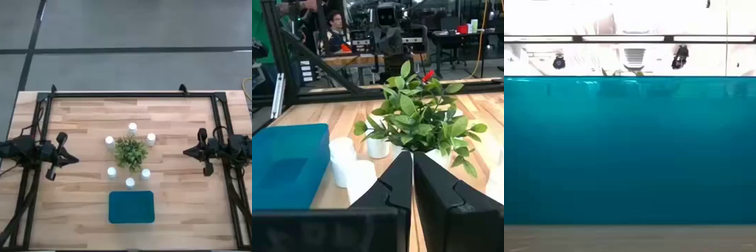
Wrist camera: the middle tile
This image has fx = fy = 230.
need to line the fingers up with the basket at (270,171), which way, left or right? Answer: left
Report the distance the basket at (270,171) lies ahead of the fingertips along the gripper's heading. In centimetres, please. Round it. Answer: 26
